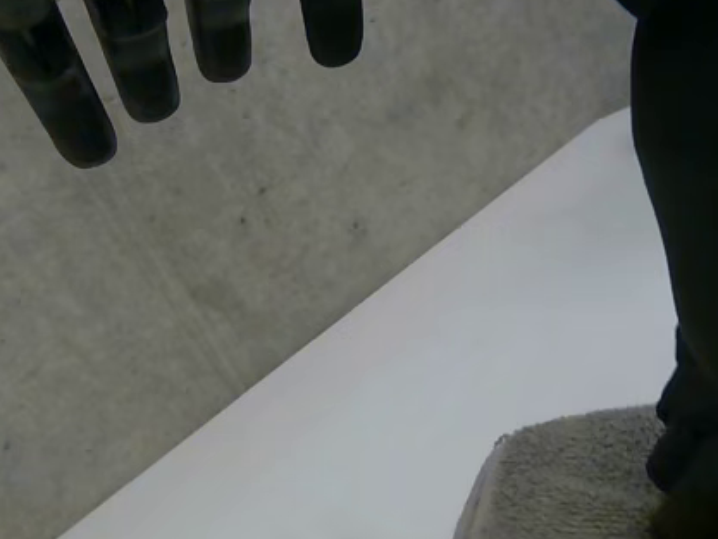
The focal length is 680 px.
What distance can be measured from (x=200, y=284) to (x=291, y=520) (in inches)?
12.57

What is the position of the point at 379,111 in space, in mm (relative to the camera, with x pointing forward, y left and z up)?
(798, -24, 183)

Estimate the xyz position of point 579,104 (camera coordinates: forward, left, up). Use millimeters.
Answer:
(958, -306, 229)

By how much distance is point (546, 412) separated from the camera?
407 millimetres

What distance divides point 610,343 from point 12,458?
52.6 centimetres

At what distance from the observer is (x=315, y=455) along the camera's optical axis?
1.649 feet

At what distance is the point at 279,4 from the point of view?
2.418ft

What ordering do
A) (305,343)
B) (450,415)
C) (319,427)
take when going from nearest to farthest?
1. (450,415)
2. (319,427)
3. (305,343)

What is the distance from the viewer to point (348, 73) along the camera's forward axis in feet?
2.549

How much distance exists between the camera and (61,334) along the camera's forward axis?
62.7 cm

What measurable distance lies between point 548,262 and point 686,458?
0.427 m

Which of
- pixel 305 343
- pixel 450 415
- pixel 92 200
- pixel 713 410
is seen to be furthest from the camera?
pixel 305 343

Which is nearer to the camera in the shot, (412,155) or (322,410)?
(322,410)

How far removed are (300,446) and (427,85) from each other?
0.488m

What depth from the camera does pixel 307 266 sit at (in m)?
0.754

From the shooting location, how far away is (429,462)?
421 mm

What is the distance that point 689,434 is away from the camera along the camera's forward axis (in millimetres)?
188

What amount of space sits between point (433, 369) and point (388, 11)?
466 millimetres

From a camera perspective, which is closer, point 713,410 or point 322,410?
point 713,410

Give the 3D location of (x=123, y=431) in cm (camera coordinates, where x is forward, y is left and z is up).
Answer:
(65.5, 23.3, -16.0)

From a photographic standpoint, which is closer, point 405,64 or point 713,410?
point 713,410

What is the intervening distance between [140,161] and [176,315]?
0.156 metres

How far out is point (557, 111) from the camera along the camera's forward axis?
936mm
